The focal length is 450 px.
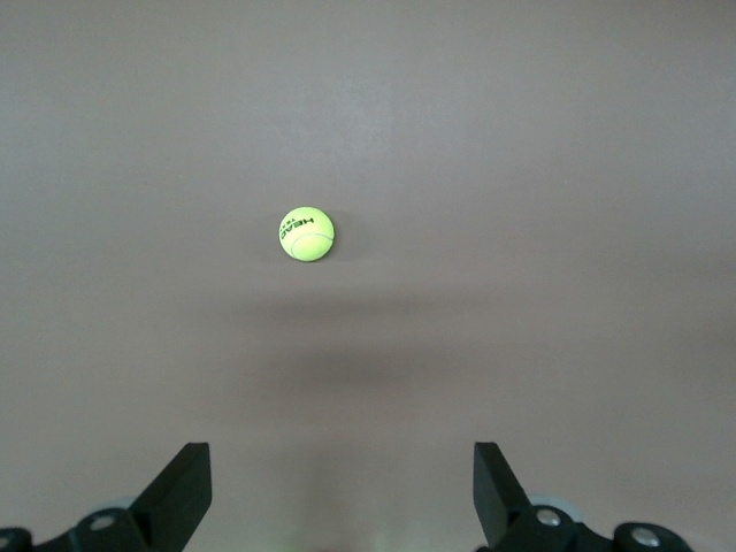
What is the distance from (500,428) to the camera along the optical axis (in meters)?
0.64

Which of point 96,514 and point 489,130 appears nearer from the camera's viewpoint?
point 96,514

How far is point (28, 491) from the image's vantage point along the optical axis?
25.54 inches

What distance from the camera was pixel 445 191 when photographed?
0.57m

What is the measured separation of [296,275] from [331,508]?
355 millimetres

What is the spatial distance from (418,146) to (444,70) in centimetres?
9.6

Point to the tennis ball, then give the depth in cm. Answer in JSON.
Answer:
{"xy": [306, 235], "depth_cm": 52.3}

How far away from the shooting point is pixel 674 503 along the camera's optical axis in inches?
26.02

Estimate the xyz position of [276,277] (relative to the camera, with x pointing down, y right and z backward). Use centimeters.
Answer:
(-0.4, -12.6, -59.2)

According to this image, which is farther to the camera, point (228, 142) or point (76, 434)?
point (76, 434)

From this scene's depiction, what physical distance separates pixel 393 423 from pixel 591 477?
12.06 inches

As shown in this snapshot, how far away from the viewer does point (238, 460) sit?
0.64m

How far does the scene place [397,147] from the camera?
56.2 cm

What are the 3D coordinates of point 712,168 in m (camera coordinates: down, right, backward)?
(-0.145, 0.439, -0.569)

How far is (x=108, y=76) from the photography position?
0.54 m

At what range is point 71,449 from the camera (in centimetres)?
63.6

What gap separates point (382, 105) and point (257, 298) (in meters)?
0.30

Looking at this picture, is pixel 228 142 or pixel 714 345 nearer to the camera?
pixel 228 142
